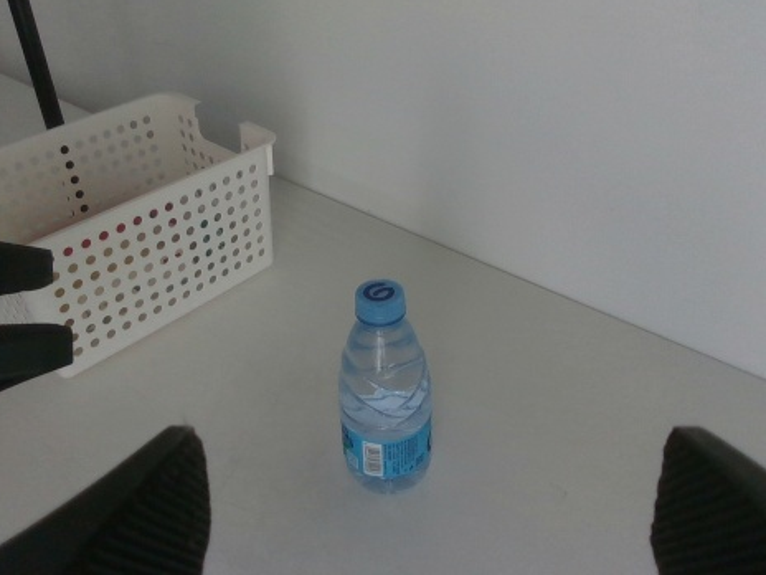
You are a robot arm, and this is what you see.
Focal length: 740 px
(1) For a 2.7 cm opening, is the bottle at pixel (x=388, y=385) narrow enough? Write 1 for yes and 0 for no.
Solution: 0
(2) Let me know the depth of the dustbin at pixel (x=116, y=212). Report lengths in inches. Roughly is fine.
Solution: 23 in
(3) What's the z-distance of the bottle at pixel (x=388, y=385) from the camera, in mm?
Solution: 470 mm
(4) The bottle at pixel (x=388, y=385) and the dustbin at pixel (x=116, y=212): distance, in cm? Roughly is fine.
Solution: 27 cm
